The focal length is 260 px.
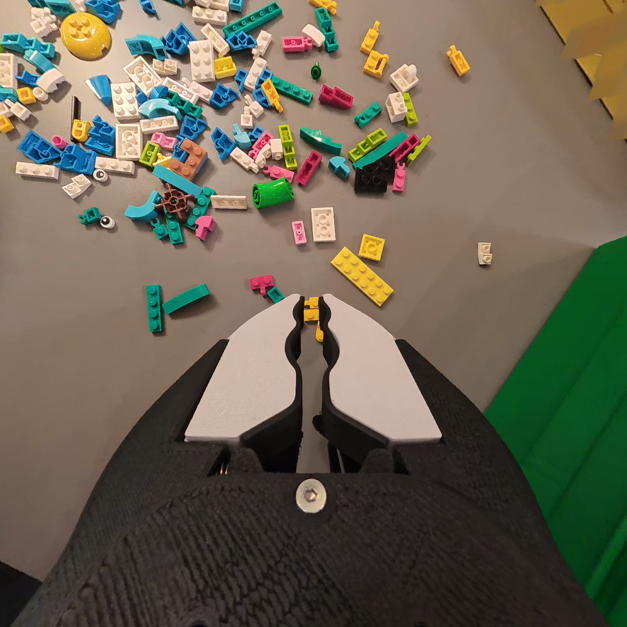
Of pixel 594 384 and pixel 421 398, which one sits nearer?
pixel 421 398

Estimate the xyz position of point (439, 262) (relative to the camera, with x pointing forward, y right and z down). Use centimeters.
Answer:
(20.0, 9.6, -3.9)

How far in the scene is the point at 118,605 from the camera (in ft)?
0.123

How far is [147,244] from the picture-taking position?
184 millimetres

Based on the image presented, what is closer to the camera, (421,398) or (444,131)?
(421,398)

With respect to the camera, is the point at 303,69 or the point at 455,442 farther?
the point at 303,69

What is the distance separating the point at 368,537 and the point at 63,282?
9.13 inches

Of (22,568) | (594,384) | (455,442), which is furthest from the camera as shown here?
(22,568)

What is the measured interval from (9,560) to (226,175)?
29.0 centimetres

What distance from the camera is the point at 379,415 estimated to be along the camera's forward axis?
0.068 m

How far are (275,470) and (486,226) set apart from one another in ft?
0.785

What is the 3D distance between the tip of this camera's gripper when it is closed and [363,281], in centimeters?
6.1

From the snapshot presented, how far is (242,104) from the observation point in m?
0.194

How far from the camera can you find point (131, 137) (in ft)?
0.596

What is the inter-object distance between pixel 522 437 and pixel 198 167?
26.9cm

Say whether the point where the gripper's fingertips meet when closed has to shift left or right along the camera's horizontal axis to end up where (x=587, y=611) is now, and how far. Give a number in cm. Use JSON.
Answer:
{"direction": "right", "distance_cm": 4.2}

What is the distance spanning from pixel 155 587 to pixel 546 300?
26.8cm

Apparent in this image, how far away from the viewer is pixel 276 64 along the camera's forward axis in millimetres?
198

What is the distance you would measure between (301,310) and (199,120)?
0.169 meters

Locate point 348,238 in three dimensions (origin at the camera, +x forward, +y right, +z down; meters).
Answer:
(0.196, 0.026, -0.056)

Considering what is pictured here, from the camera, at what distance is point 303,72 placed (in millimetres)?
199

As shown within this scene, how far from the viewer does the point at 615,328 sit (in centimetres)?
14.8

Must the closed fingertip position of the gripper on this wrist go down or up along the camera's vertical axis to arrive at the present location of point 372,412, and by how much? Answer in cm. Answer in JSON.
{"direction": "down", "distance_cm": 3.6}

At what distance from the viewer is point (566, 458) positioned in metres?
0.125

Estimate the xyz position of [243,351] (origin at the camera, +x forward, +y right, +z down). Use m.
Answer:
(0.088, -0.023, 0.013)

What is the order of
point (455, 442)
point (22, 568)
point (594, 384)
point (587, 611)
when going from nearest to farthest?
point (587, 611) → point (455, 442) → point (594, 384) → point (22, 568)

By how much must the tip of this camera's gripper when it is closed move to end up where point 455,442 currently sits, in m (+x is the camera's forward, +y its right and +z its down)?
(-0.081, 0.033, 0.040)
